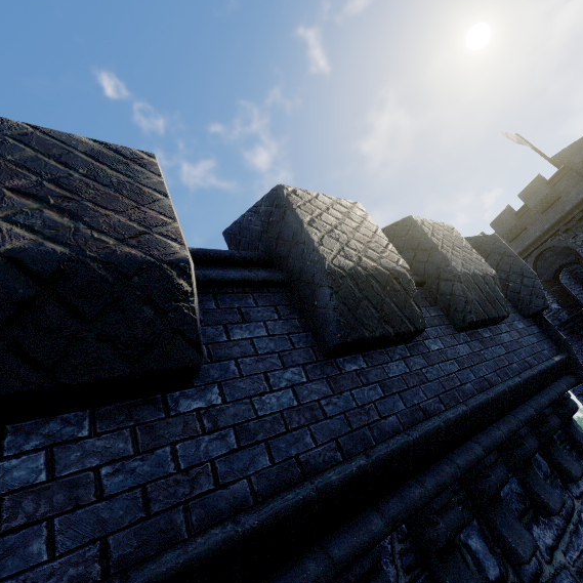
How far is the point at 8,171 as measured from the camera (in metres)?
1.82

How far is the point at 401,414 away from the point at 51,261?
9.23 ft

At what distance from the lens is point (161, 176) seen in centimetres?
248

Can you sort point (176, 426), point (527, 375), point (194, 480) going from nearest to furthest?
point (194, 480) → point (176, 426) → point (527, 375)

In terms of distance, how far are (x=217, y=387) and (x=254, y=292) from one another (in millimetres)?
998

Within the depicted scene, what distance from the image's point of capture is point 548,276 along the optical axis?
2155cm

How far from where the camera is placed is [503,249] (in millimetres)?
6789

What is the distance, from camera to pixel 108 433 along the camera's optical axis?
1.75m

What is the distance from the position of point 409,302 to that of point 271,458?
7.13ft

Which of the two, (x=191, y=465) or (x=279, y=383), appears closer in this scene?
(x=191, y=465)

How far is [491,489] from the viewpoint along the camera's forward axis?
3.21 metres

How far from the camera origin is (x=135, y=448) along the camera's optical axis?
1767 millimetres

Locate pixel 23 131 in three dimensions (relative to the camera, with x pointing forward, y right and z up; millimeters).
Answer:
(2061, -1705, 1015)

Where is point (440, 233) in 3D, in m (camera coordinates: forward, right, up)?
(5.12, 2.32, 0.92)

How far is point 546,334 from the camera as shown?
6.17 metres

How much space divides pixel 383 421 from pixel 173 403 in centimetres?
172

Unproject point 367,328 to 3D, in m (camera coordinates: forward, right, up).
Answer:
(2.96, 0.68, -0.33)

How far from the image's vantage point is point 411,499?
2.51m

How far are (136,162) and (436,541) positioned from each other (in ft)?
12.2

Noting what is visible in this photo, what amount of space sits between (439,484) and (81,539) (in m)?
2.54

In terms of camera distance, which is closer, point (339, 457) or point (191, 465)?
point (191, 465)

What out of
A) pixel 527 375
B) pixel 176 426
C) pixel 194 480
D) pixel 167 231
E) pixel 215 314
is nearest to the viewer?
pixel 194 480

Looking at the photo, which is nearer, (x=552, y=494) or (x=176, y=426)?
(x=176, y=426)
